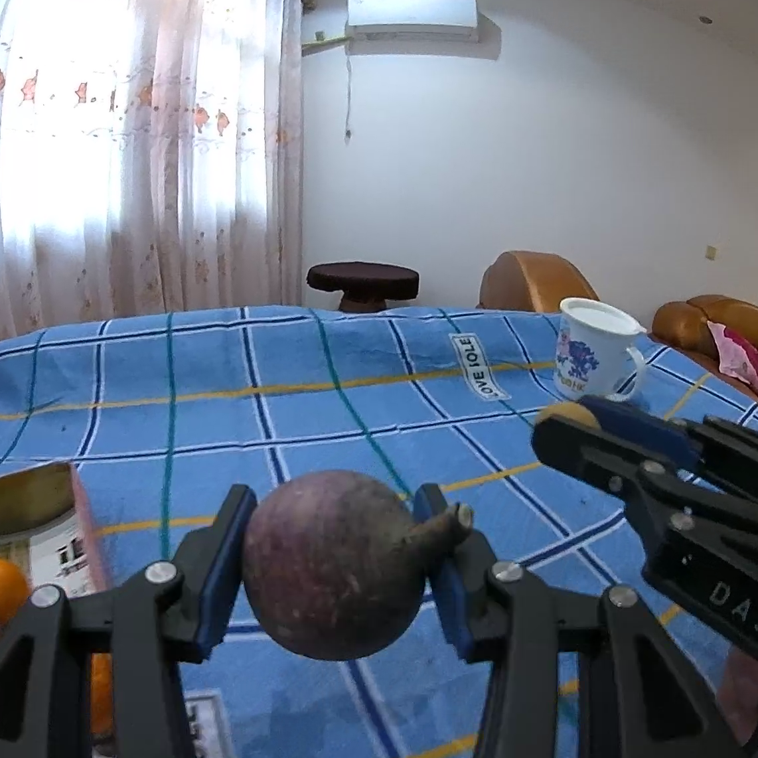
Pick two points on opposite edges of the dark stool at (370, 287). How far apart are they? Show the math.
Real size: about 56.1 cm
Opposite edges: (310, 287), (418, 287)
Apparent size = 418 - 310 = 108 px
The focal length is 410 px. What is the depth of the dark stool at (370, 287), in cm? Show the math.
Depth = focal length * real size / apparent size = 410 * 56.1 / 108 = 213.0 cm
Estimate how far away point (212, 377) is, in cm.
37.2
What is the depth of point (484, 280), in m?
1.990
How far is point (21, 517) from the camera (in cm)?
18.8
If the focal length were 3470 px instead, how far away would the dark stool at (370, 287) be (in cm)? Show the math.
Depth = focal length * real size / apparent size = 3470 * 56.1 / 108 = 1802.5 cm
